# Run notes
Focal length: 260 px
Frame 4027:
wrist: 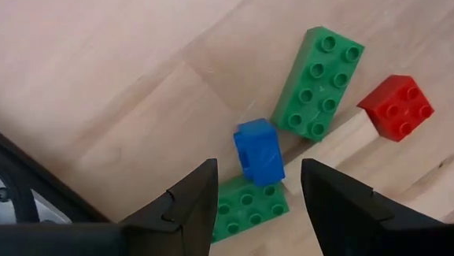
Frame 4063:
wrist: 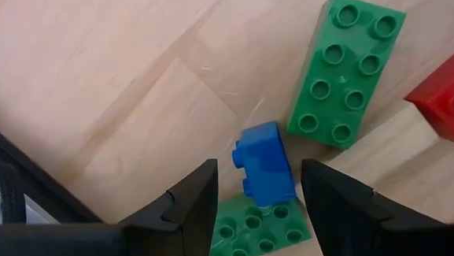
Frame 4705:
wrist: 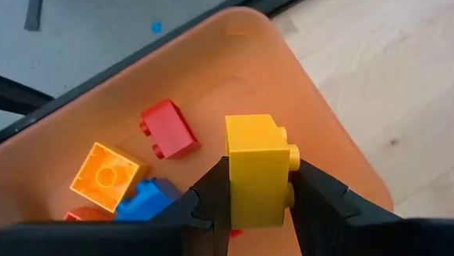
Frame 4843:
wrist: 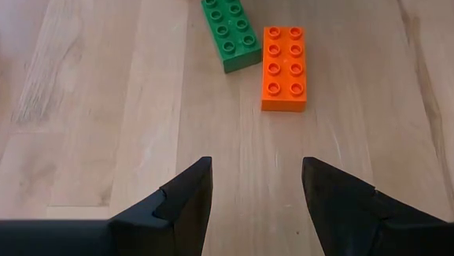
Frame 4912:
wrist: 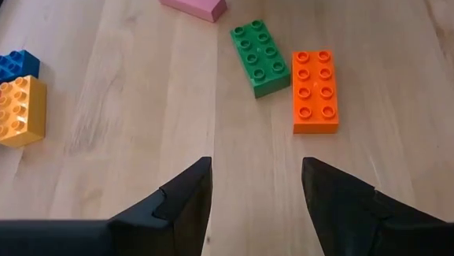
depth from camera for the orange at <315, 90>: 18.8 cm
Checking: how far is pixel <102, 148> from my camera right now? 22.8 cm
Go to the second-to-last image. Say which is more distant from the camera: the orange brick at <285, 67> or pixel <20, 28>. Pixel <20, 28>
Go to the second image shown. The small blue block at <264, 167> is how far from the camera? 11.6 cm
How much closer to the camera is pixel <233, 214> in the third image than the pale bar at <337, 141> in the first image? 7.8 cm
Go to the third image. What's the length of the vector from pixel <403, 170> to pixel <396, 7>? 12.2 cm
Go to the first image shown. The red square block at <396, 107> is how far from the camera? 16.0 cm
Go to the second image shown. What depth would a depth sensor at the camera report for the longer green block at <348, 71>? 11.1 cm
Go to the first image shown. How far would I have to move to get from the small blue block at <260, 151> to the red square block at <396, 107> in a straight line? 9.4 cm
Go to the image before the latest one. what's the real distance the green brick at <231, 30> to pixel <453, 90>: 17.7 cm
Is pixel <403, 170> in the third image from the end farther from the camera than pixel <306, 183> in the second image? Yes
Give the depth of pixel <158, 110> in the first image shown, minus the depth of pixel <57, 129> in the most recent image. -7.8 cm
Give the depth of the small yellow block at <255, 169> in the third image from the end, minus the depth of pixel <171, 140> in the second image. -6.8 cm
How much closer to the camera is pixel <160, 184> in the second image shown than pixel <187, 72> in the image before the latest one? 5.1 cm
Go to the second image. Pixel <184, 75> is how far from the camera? 14.2 cm
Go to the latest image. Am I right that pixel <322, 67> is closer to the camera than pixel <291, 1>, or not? Yes
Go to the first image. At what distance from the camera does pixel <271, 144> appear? 14.6 cm
